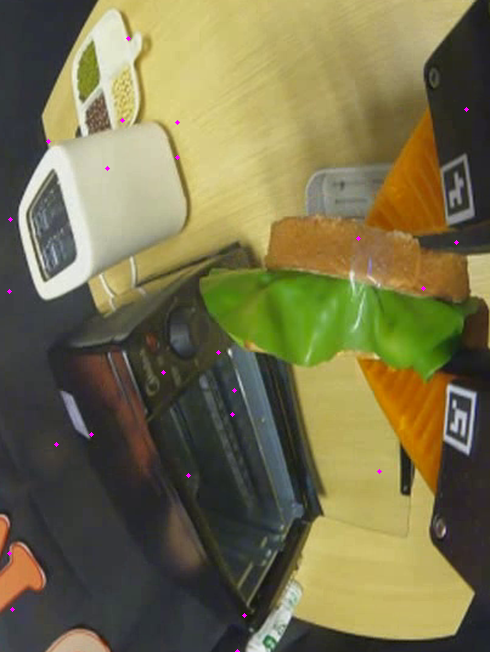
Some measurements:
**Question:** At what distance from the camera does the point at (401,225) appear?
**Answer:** 103 mm

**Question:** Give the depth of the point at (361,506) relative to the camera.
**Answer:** 441 mm

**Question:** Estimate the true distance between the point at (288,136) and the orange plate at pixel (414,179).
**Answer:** 227 mm

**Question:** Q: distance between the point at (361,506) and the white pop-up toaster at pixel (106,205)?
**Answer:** 462 mm

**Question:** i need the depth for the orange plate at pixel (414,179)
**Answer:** 93 mm

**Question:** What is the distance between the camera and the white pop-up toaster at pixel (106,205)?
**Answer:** 292 mm

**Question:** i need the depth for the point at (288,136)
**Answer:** 290 mm

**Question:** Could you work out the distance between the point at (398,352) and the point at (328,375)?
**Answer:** 293 mm

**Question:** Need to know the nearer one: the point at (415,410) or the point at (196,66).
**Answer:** The point at (415,410)

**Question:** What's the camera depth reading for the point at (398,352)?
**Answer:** 96 mm

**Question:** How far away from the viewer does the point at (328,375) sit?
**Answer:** 382 mm

